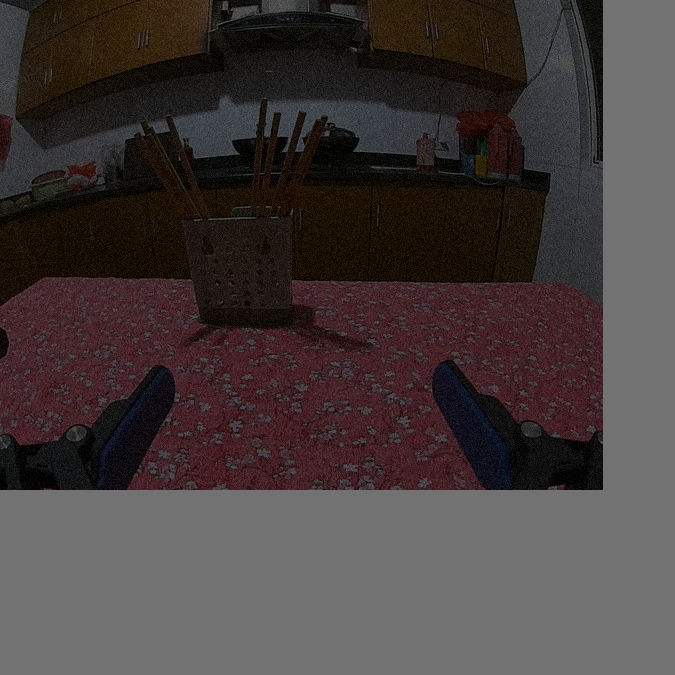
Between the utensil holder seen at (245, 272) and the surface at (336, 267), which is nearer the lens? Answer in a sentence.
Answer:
Of the surface at (336, 267) and the utensil holder seen at (245, 272), the camera is closer to the utensil holder seen at (245, 272).
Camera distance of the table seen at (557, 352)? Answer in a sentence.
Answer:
The range from the camera to the table seen at (557, 352) is 29.3cm.
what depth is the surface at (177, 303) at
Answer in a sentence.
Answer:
The range from the camera to the surface at (177, 303) is 45.7cm.
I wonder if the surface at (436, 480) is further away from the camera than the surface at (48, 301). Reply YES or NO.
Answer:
NO
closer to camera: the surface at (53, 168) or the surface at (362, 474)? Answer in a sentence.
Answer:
Of the surface at (53, 168) and the surface at (362, 474), the lower depth value goes to the surface at (362, 474).
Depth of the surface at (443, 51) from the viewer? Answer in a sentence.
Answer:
The surface at (443, 51) appears at a camera distance of 147.9cm.
